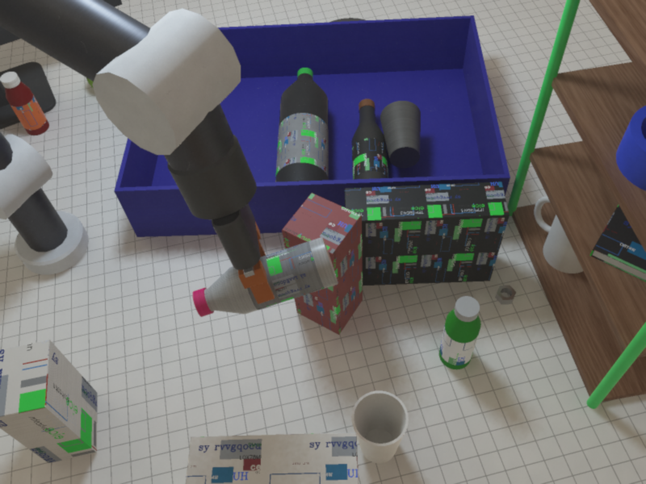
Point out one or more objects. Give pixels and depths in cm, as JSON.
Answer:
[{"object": "box", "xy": [429, 231], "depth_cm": 86.9}, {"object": "bottle", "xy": [24, 104], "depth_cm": 116.4}]

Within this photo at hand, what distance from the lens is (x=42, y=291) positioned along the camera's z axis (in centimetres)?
101.2

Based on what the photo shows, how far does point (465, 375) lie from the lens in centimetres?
88.8

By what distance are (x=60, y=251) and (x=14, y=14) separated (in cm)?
55.5

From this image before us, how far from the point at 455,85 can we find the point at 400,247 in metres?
0.484

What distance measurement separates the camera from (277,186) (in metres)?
0.957

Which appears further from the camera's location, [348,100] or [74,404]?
[348,100]

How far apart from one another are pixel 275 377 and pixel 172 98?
0.513 m

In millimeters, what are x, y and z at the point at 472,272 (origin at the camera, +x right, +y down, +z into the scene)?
(226, 46, 954)

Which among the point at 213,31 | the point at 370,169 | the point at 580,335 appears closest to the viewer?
the point at 213,31

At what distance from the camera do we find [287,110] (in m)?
1.105

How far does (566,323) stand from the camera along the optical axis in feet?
2.996

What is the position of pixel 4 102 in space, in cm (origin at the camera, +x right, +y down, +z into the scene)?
(-63.6, -28.0, 125.9)

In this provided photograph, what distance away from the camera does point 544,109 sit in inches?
33.64

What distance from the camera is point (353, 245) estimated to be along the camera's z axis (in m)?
0.818

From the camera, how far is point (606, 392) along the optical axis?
2.637 ft

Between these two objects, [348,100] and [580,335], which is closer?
[580,335]

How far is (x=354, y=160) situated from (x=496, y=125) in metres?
0.236
